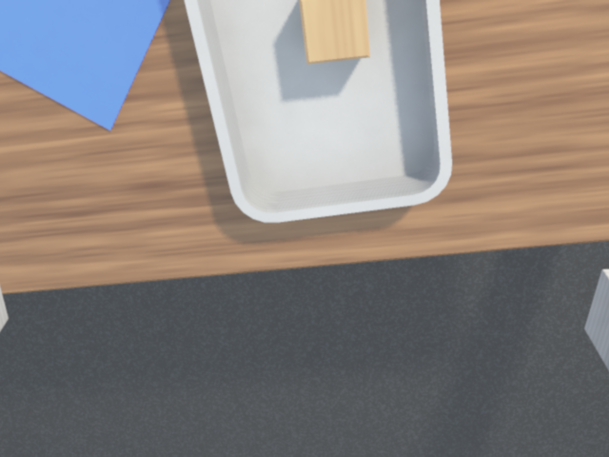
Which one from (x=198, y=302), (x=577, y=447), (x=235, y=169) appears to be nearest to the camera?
(x=235, y=169)

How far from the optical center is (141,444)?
158.4 centimetres

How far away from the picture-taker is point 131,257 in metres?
0.380

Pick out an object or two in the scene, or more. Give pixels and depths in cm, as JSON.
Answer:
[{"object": "tray", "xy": [324, 110], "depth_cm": 32.9}, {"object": "block", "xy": [334, 29], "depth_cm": 28.4}]

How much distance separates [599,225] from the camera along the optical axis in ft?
1.152

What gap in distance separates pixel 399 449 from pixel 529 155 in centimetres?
132.9

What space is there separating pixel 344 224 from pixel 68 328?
1.229 m

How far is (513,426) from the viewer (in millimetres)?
1482

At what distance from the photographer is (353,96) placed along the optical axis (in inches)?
12.80

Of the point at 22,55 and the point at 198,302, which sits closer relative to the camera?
the point at 22,55

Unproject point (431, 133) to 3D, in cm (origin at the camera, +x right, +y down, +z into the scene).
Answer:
(6.4, -4.8, 33.1)

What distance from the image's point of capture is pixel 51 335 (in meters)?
1.451

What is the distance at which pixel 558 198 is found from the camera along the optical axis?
346mm

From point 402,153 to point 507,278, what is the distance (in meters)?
1.045

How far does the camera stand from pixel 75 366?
1.487m

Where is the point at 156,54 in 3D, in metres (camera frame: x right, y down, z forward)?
(-0.074, -0.087, 0.325)

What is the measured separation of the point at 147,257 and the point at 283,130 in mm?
113

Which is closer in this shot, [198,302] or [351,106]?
[351,106]
